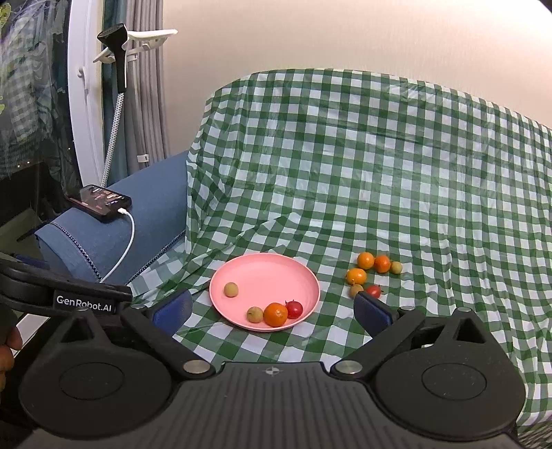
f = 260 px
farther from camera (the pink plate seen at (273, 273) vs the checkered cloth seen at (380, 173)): the checkered cloth
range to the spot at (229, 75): 0.890 meters
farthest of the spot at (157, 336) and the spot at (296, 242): the spot at (296, 242)
